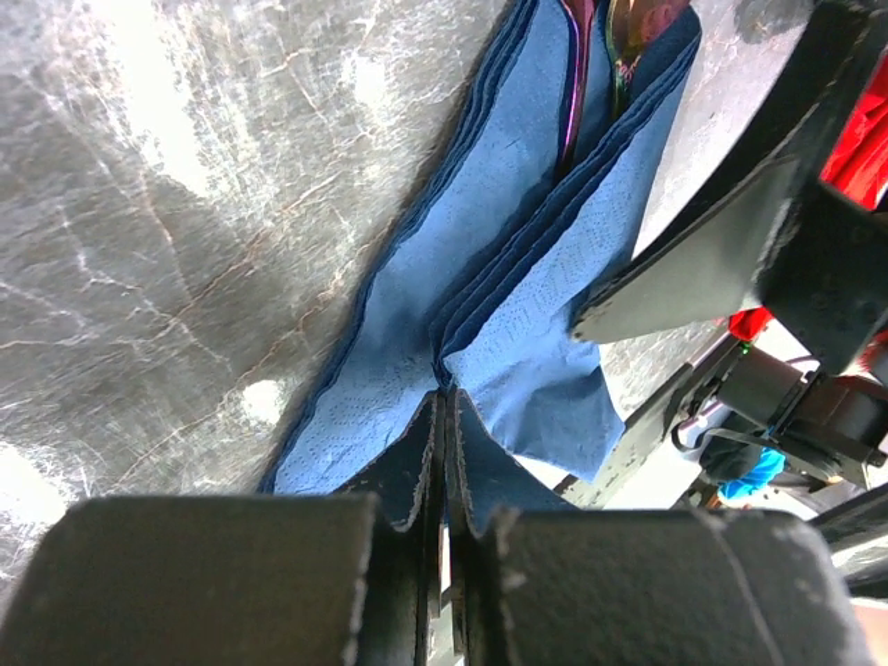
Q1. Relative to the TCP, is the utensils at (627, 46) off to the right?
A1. yes

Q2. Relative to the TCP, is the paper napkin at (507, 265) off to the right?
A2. yes

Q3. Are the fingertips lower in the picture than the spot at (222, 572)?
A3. no

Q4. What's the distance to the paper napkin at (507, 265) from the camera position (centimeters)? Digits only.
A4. 14.8

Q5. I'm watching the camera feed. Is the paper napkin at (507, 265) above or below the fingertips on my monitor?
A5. above

